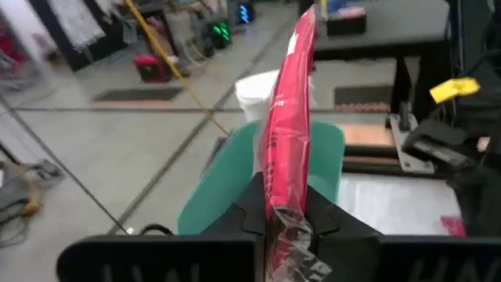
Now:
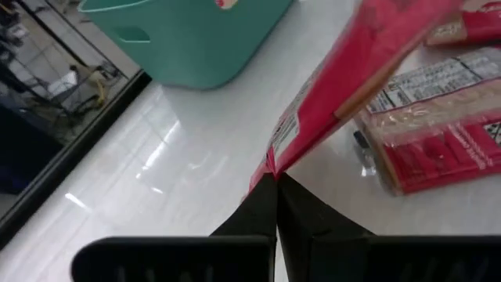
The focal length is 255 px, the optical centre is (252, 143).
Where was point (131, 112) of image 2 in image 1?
out of view
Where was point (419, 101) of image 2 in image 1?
out of view
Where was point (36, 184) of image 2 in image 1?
out of view
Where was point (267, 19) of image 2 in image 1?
hidden
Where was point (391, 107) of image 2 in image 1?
out of view
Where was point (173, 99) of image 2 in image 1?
out of view
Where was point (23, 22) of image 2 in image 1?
out of view
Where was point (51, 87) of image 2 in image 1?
out of view
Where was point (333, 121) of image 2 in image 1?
moved
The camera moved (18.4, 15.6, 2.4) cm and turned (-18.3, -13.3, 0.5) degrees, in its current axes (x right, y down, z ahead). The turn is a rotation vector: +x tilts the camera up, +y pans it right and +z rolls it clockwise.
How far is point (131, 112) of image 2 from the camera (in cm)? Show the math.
In image 1: out of view, so can't triangulate
Estimated depth ≈ 34.8 cm
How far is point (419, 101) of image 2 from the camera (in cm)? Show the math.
In image 1: out of view, so can't triangulate
Estimated depth ≈ 19.0 cm
